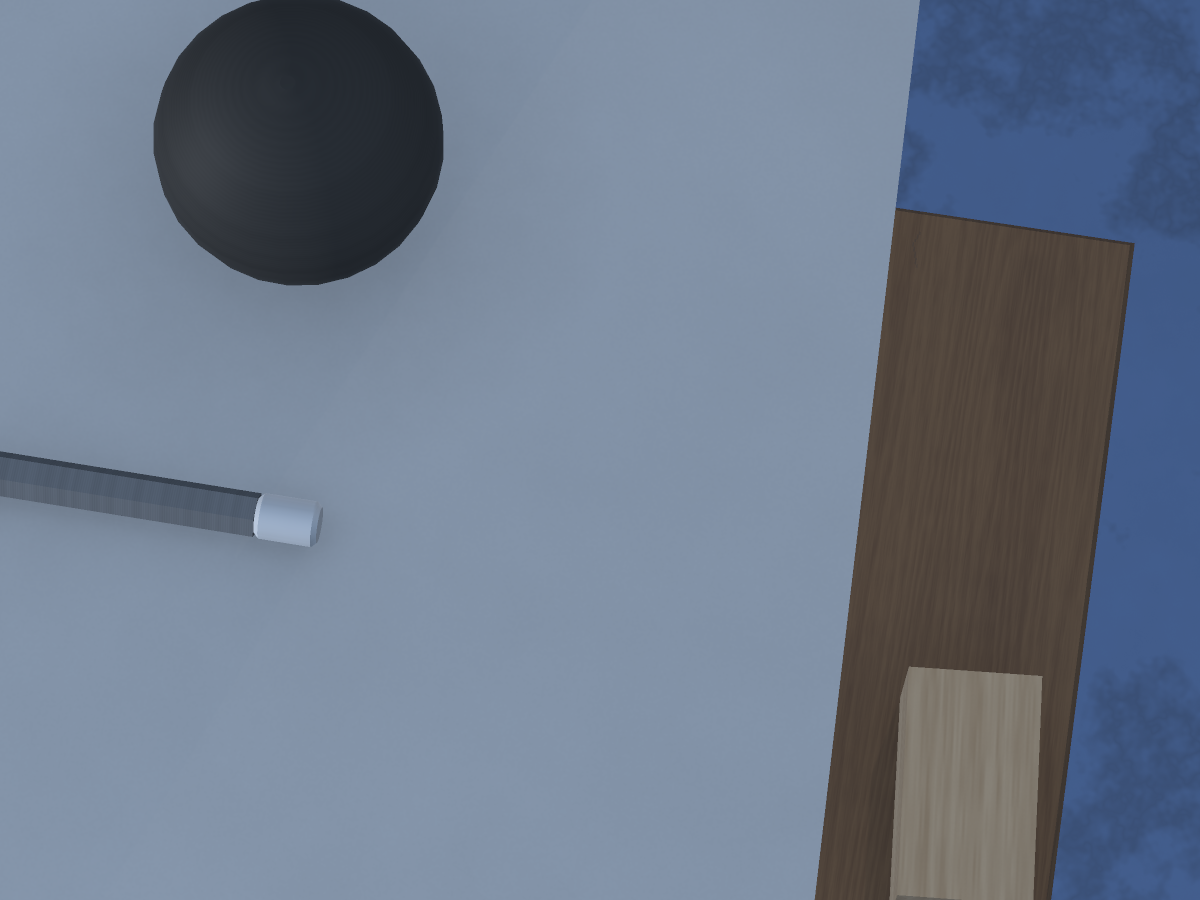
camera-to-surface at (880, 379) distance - 154 centimeters
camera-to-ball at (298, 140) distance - 74 centimeters
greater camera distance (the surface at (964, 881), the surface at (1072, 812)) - the surface at (1072, 812)
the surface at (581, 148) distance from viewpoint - 79 centimeters
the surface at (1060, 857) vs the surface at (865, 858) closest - the surface at (865, 858)
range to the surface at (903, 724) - 146 centimeters
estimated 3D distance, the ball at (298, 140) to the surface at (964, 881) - 75 centimeters
